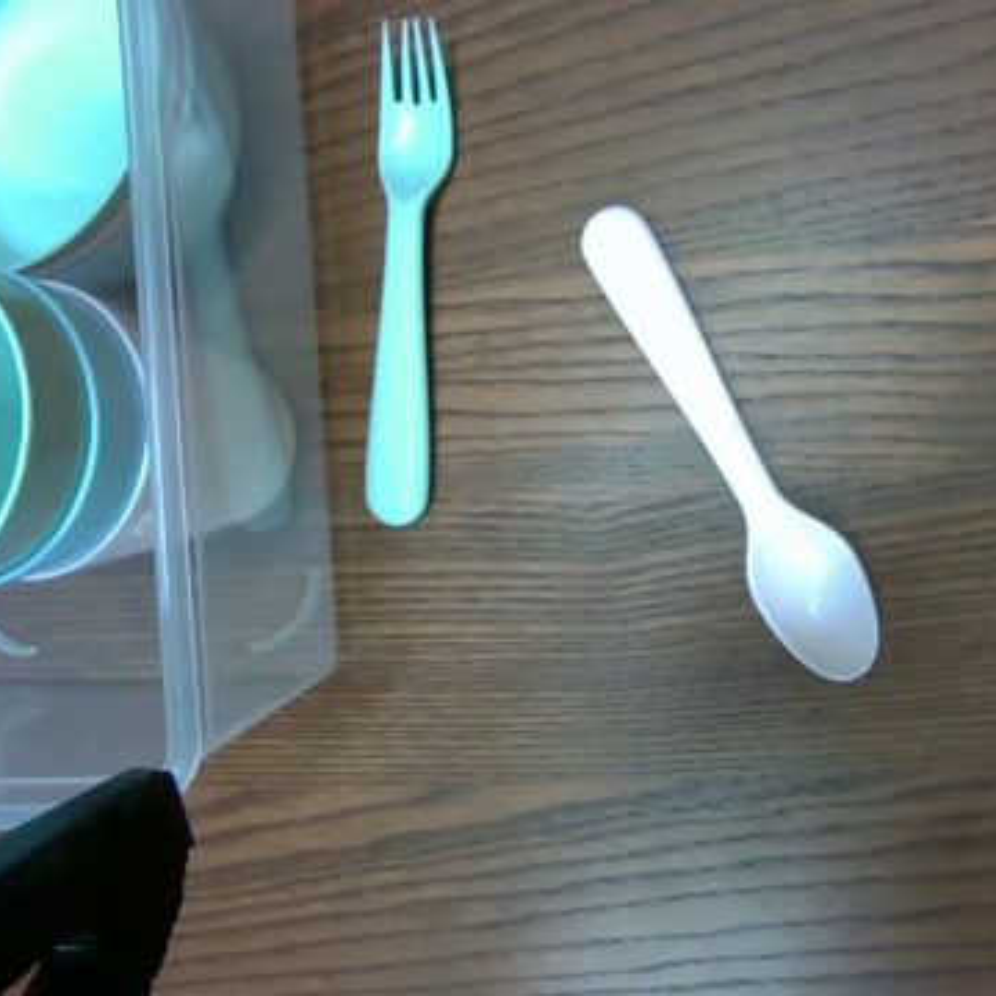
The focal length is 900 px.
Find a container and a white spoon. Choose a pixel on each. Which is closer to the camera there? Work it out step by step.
Container: at (123, 659), depth ≈ 32.5 cm
White spoon: at (806, 576), depth ≈ 26.6 cm
Comparison: 26.6 < 32.5
Closer: white spoon
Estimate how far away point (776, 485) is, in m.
0.28
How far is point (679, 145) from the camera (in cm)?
27.9
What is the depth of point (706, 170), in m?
0.28
